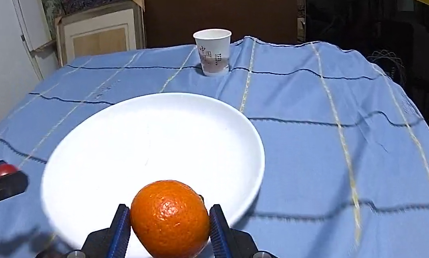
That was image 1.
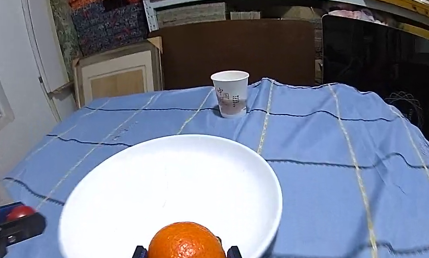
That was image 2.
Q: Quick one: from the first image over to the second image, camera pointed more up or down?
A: up
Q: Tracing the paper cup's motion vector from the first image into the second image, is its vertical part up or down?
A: down
